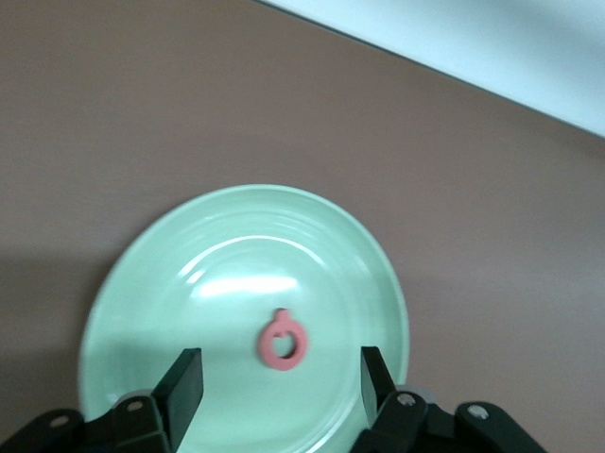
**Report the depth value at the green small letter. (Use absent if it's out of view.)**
absent

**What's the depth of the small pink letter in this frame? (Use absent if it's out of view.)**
23.2 cm

